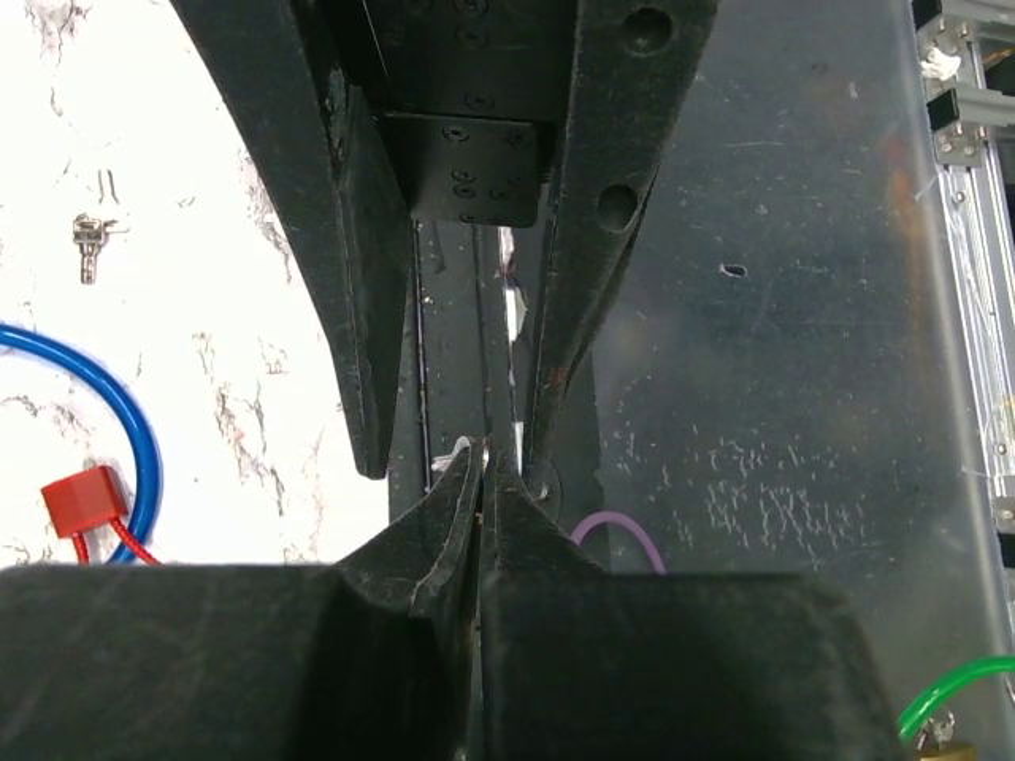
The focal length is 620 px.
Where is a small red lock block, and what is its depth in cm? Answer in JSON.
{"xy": [83, 500], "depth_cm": 33.9}
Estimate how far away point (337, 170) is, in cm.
11.9
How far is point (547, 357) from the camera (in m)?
0.138
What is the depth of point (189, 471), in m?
0.373
